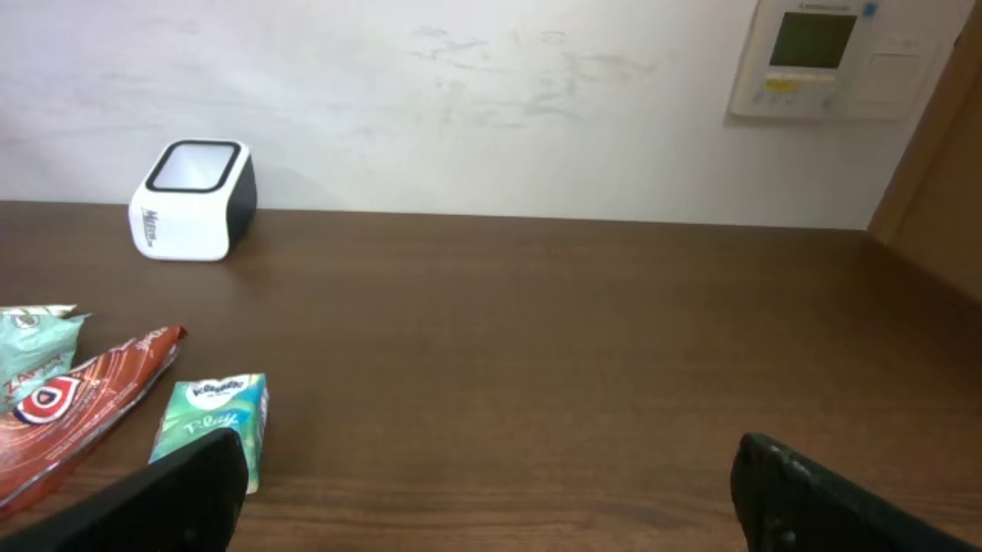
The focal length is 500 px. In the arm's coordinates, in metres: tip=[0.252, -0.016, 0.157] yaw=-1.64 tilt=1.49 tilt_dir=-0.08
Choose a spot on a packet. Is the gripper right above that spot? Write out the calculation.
Packet: pixel (52, 430)
Going straight down, the gripper lands: below the image
Gap right in the image ≈ -0.231 m
Gap up in the image ≈ 0.127 m
Image right, in the arm's axes = (cos(yaw), sin(yaw)) = (cos(-1.64), sin(-1.64)) = (-0.069, -0.998)
Image up, in the arm's axes = (-sin(yaw), cos(yaw)) = (0.998, -0.069)
Move = gap right × image right + gap up × image up = -0.231 × (-0.069, -0.998) + 0.127 × (0.998, -0.069) = (0.143, 0.222) m
Goal = tip + move = (0.252, -0.016) + (0.143, 0.222) = (0.395, 0.206) m
Distance to move = √(0.143² + 0.222²) = 0.264 m
Lined up (within 0.02 m)? 0.264 ≥ 0.02, so no
